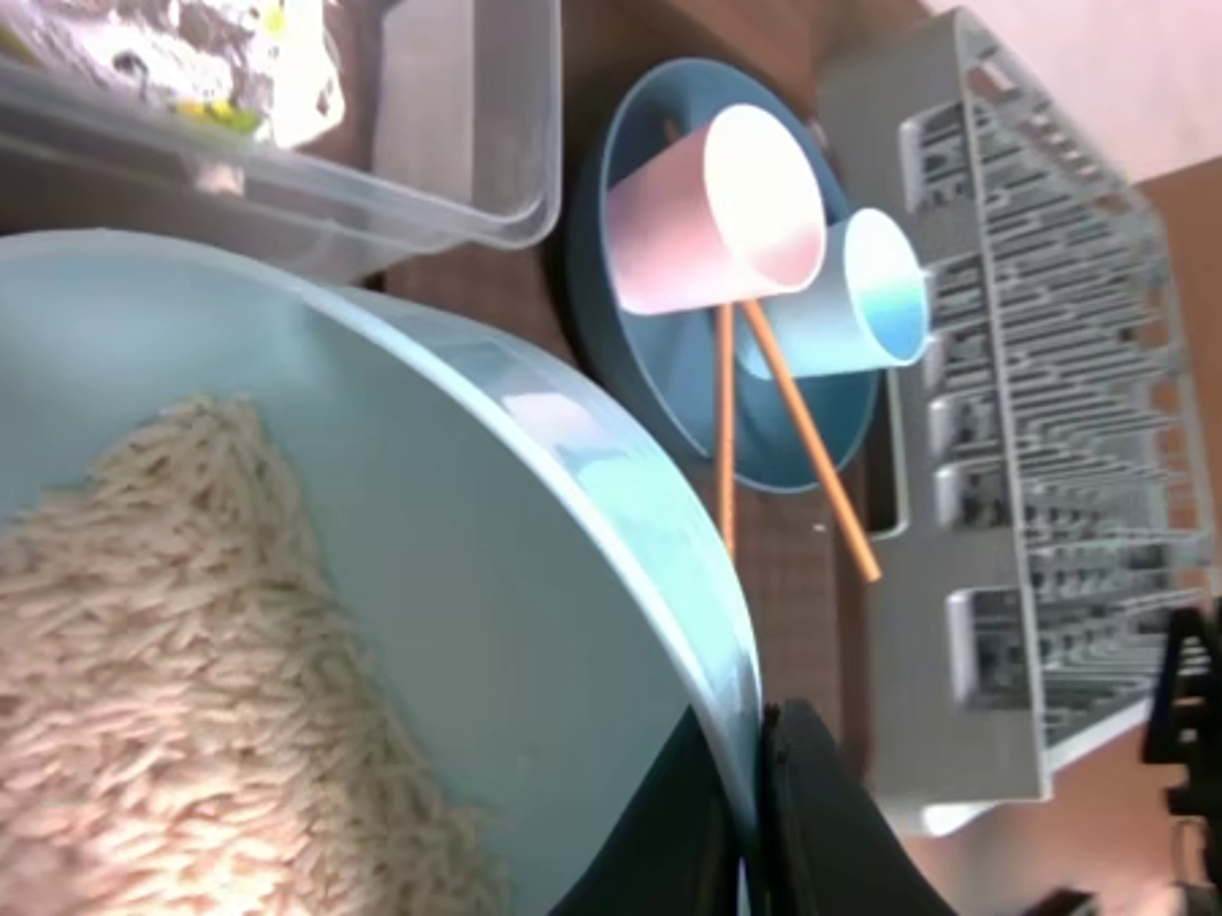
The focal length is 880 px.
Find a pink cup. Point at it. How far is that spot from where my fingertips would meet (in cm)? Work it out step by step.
Where the fingertips would meet: pixel (732, 741), depth ≈ 9.5 cm
Pink cup: pixel (713, 234), depth ≈ 32.5 cm
Forward = object depth - fingertip depth = 32.5 - 9.5 = 23.0 cm
Right of the fingertips ≈ -0.9 cm
Down from the fingertips ≈ -10.6 cm
Distance = √(forward² + right² + down²) = √(23.0² + (-0.9)² + (-10.6)²) = 25.3 cm
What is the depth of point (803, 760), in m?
0.07
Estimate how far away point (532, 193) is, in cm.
24.7
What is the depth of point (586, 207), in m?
0.34
